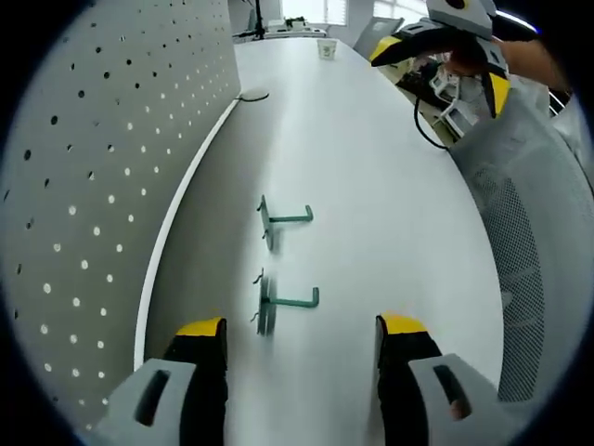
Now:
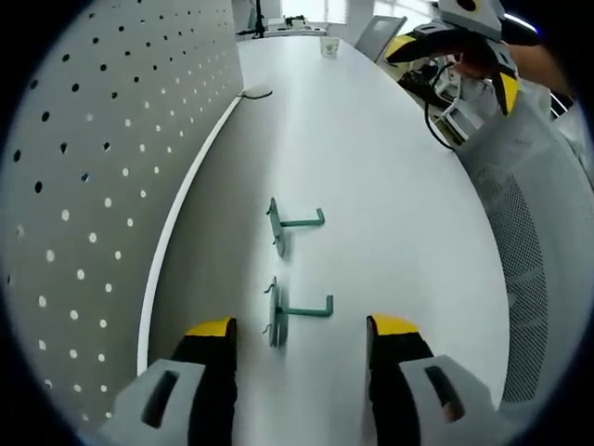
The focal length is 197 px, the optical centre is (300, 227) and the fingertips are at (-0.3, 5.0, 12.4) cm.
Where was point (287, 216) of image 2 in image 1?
[276, 213]
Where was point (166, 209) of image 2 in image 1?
[165, 206]
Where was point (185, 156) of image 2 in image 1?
[183, 157]
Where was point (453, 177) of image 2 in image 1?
[446, 177]
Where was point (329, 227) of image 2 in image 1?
[319, 223]
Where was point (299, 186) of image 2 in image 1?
[290, 184]
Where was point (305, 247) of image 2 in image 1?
[294, 241]
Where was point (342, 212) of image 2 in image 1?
[333, 209]
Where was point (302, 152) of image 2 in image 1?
[295, 153]
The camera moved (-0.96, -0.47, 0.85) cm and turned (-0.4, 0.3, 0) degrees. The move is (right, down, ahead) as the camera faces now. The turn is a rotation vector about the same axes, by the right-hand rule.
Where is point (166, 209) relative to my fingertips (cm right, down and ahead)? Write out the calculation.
In image 1: (165, 206)
Lens distortion: too large to triangulate
Depth by eye: about 14.9 cm
Right of the camera: about -12.2 cm
Down from the camera: about -1.6 cm
Offset = (right, down, depth) - fingertips = (-12.2, -1.6, 14.9) - (-0.3, 5.0, 12.4) = (-11.9, -6.6, 2.5) cm
Between the fingers? no
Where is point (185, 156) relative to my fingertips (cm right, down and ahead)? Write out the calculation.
In image 1: (183, 157)
Lens distortion: too large to triangulate
Depth by eye: about 16.9 cm
Right of the camera: about -11.9 cm
Down from the camera: about -7.3 cm
Offset = (right, down, depth) - fingertips = (-11.9, -7.3, 16.9) - (-0.3, 5.0, 12.4) = (-11.6, -12.3, 4.5) cm
Between the fingers? no
